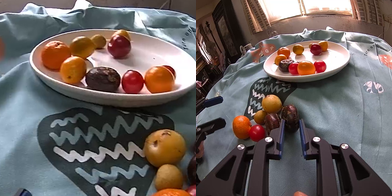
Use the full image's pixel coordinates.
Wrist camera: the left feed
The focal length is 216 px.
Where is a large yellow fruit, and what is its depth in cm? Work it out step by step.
Location: (165, 147)
Edges: (143, 150), (186, 146)
Apparent size = sqrt((186 - 143)^2 + (150 - 146)^2) = 43 px
Real size: about 4.0 cm
Depth = focal length * real size / apparent size = 216 * 4.0 / 43 = 20.1 cm
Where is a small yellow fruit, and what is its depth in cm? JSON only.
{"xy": [168, 176], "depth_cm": 17.3}
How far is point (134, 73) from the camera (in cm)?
26.1
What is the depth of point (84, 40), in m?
0.32
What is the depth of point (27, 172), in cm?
17.6
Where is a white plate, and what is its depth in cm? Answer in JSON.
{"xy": [183, 60], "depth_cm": 33.8}
